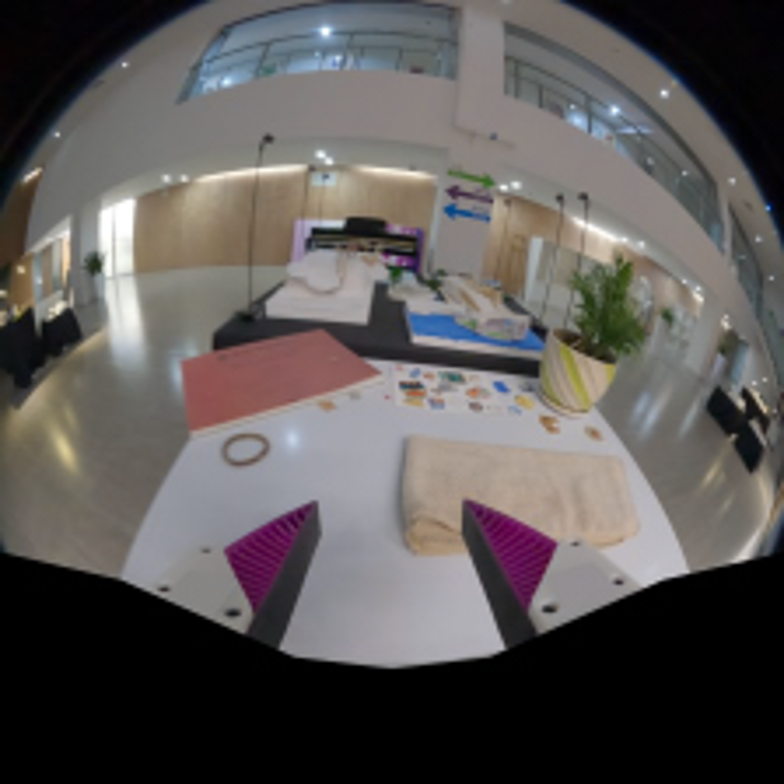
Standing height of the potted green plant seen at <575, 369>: 12.9 in
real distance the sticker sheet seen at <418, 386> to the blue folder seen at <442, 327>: 14.2 in
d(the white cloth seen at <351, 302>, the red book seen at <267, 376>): 19.2 in
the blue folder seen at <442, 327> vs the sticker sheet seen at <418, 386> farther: the blue folder
